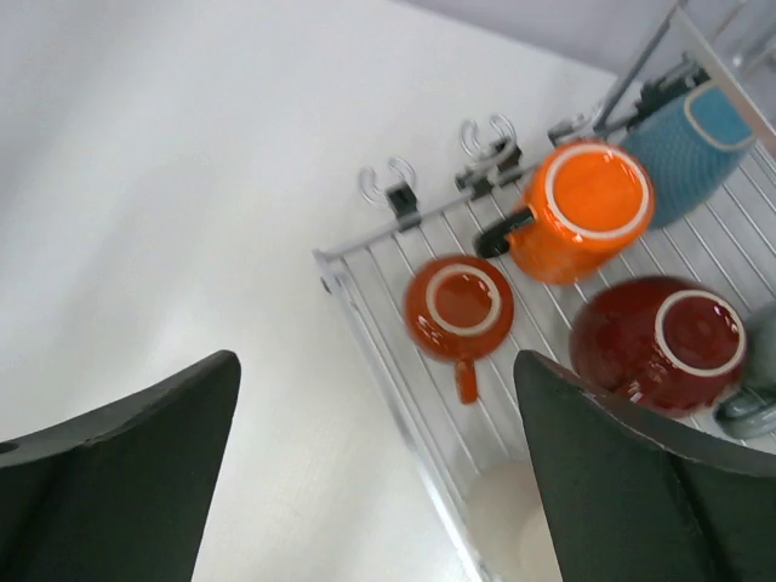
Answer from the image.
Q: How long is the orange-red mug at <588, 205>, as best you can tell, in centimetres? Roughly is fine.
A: approx. 11 centimetres
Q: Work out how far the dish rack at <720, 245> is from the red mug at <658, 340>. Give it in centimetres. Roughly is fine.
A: approx. 20 centimetres
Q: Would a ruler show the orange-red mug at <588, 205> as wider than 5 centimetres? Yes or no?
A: yes
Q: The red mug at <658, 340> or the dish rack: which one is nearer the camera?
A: the red mug
